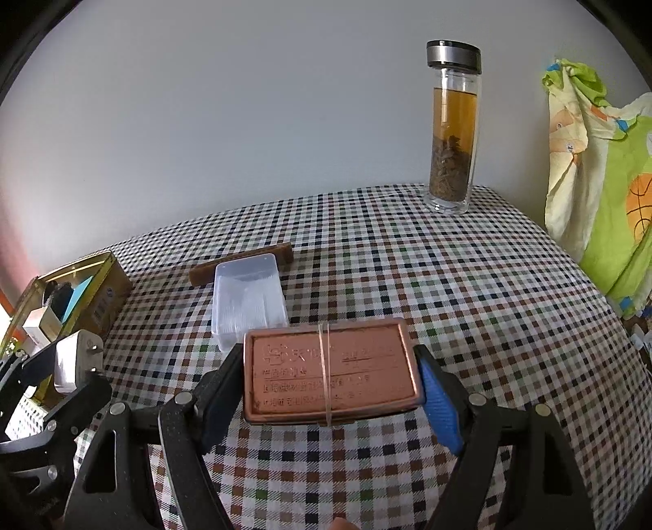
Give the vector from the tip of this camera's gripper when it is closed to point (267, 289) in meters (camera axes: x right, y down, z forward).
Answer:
(-0.043, -0.029, 0.039)

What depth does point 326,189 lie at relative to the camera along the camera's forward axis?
33.4 cm

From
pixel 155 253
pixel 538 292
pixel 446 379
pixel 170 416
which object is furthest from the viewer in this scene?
pixel 155 253

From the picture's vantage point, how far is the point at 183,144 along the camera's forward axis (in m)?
0.266

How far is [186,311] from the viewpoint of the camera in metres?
0.189

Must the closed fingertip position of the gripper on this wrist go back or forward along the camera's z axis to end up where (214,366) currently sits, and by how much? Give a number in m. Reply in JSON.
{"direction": "forward", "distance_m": 0.019}

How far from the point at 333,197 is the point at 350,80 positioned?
6.41 inches

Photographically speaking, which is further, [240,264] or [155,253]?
[155,253]

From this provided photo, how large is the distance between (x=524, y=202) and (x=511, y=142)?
123 millimetres

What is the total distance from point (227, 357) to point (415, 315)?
0.127 meters

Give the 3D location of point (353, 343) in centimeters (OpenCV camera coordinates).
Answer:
(1.0, 2.6, 9.8)

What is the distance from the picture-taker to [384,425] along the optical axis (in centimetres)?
11.4

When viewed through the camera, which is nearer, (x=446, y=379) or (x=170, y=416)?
(x=170, y=416)

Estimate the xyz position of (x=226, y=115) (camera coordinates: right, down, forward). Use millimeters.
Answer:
(-132, -209, 253)

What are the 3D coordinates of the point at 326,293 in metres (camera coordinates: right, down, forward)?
(-0.002, 0.012, 0.192)

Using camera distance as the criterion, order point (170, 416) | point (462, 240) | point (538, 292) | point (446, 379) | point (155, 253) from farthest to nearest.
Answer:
point (155, 253) > point (462, 240) > point (538, 292) > point (446, 379) > point (170, 416)

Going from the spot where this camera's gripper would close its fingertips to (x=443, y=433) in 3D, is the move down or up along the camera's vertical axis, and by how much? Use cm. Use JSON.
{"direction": "down", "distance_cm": 1.8}

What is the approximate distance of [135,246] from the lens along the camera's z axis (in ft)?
0.978

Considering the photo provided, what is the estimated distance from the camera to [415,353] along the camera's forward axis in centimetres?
9.9

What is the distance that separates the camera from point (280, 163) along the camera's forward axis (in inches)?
12.05

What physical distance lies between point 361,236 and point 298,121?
17.6 centimetres

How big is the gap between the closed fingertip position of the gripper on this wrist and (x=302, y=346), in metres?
0.036

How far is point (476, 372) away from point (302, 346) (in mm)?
111

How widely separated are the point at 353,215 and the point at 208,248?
17.1 cm

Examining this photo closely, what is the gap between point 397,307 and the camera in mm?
174

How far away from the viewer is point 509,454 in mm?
84

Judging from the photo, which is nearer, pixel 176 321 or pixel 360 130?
pixel 176 321
